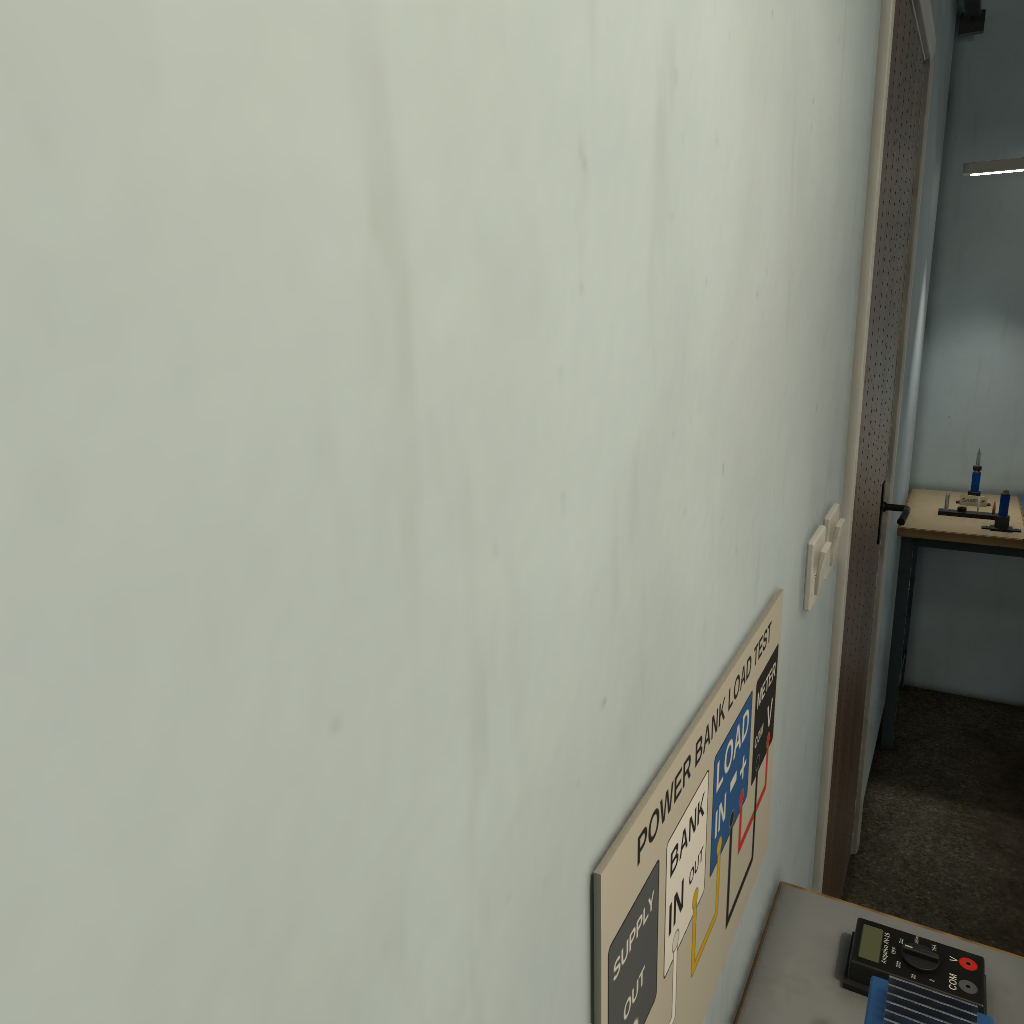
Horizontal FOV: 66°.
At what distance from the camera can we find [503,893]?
32.2 centimetres

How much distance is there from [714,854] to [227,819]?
540 millimetres

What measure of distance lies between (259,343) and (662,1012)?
21.55 inches

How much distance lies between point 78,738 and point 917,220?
2.052 metres

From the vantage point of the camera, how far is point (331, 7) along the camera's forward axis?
0.192 meters

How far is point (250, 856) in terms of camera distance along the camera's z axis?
19.7 cm

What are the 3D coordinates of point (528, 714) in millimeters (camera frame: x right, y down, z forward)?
(7, 83, 326)

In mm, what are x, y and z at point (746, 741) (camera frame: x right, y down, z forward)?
(208, 204, 702)

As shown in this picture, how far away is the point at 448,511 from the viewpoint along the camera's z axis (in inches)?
10.18

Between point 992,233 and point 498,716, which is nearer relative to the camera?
point 498,716

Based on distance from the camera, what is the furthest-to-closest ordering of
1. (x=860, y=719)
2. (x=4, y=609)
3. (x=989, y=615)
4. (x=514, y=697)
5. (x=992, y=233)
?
(x=989, y=615)
(x=992, y=233)
(x=860, y=719)
(x=514, y=697)
(x=4, y=609)

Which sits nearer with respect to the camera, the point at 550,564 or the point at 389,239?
the point at 389,239

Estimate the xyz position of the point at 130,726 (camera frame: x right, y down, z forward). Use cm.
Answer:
(-7.9, 4.4, 16.3)

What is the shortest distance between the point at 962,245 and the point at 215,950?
3.164 metres

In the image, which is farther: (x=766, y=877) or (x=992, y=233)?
(x=992, y=233)

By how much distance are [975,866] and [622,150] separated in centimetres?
244.1

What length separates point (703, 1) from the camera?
0.425 m

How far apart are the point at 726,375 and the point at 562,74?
0.940 ft

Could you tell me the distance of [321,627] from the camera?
21.1cm

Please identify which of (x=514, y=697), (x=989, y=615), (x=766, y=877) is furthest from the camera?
(x=989, y=615)

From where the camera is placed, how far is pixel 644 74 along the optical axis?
36.5cm

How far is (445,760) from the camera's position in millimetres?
273

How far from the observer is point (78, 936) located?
6.20 inches
